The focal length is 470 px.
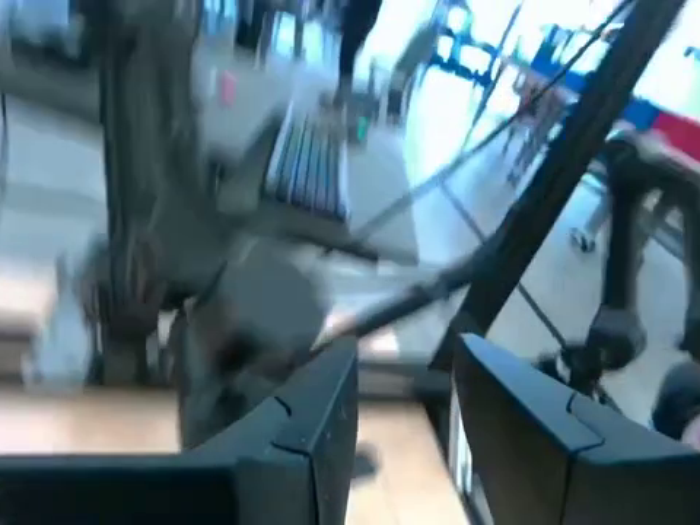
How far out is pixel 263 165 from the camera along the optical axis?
78.1cm

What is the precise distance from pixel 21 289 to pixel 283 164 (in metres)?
0.42

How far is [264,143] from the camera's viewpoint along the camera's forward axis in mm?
844

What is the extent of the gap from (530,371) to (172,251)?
282mm

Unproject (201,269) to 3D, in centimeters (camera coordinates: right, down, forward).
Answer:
(-9.9, 0.4, 31.9)

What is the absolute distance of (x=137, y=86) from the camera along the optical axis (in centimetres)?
31.7

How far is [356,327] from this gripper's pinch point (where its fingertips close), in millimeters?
391

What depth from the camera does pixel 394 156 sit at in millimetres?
1076

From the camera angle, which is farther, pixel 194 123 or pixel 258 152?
pixel 258 152

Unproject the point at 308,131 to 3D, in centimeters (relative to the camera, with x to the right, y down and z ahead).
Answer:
(-8.2, -25.7, 93.6)

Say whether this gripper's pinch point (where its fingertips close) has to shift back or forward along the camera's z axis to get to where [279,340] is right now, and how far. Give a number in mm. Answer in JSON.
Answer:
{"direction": "forward", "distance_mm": 144}

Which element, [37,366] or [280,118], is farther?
[280,118]

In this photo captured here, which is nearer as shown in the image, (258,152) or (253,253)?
(253,253)

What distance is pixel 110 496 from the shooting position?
0.116 ft

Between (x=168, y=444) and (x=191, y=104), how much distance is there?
0.995 ft

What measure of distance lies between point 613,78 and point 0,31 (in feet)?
2.66

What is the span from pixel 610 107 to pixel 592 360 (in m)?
0.37

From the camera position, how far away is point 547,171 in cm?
44.5

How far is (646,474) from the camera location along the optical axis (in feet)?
0.14

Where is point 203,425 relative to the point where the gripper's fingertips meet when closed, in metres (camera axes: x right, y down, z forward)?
(-0.098, 0.075, 0.167)

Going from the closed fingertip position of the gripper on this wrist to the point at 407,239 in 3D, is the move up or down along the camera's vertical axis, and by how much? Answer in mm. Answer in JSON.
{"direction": "up", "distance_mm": 57}

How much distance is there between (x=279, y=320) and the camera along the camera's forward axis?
0.25m

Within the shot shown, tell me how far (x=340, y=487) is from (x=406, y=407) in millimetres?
516

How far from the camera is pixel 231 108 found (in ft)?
2.67

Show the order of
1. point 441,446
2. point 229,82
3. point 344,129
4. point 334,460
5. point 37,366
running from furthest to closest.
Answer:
point 344,129, point 229,82, point 441,446, point 37,366, point 334,460

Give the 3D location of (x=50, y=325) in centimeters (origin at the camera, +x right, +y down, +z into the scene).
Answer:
(-30.0, 6.4, 47.5)

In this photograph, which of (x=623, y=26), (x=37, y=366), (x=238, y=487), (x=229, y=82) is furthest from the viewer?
(x=229, y=82)
